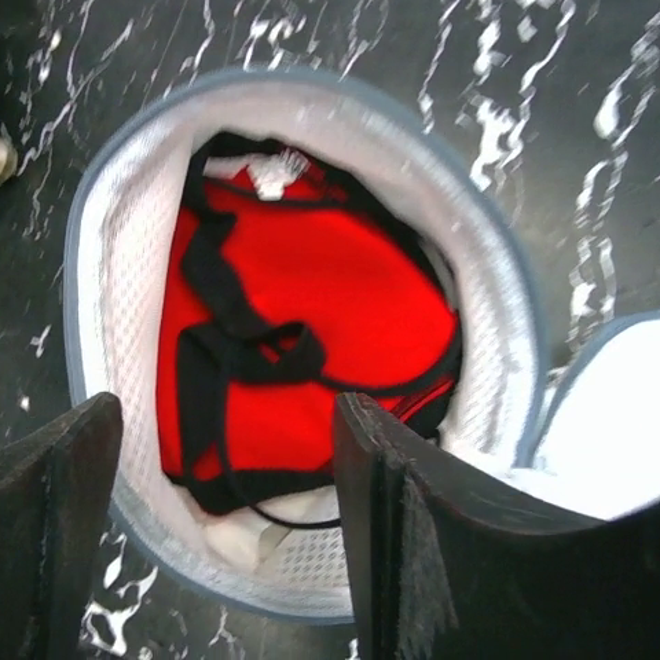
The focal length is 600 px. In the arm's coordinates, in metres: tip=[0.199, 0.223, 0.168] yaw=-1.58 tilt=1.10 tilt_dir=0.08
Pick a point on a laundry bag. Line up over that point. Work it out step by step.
Laundry bag: at (255, 553)
Where the gripper would land: (271, 425)
Offset right in the image ~ -0.005 m
Offset up in the image ~ -0.045 m
Image right, in the arm's axes = (cos(yaw), sin(yaw)) = (cos(-1.58), sin(-1.58)) = (-0.009, -1.000)
Image up, in the arm's axes = (-sin(yaw), cos(yaw)) = (1.000, -0.009)
Move = offset right * image right + offset up * image up = -0.005 * (-0.009, -1.000) + (-0.045) * (1.000, -0.009) = (-0.045, 0.005) m
Goal = tip + move = (0.199, 0.223) + (-0.045, 0.005) = (0.154, 0.228) m
Length of the move = sqrt((-0.045)**2 + 0.005**2) = 0.045 m
Lined up already (within 0.02 m)? 0.045 >= 0.02, so no
